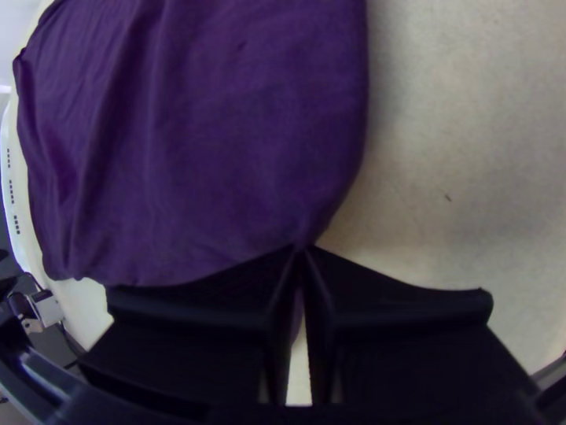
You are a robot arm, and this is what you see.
What depth does the camera see the point at <434, 202> at? [centimeters] Answer: 9.8 cm
which one is more distant the point at <128, 123> or the point at <529, 229> Answer: The point at <128, 123>
quick q: the point at <427, 254> farther from cam than the point at <106, 237>? Yes or no? Answer: No
distance camera the point at <464, 100>
[centimeters] Answer: 8.2 cm
Calculate the distance from the point at <354, 194> to the point at <464, 100>. [centimeters] Answer: 6.1 cm
Tell me the distance from the viewpoint to the point at <354, 194>. [centimeters] Answer: 10.9 cm
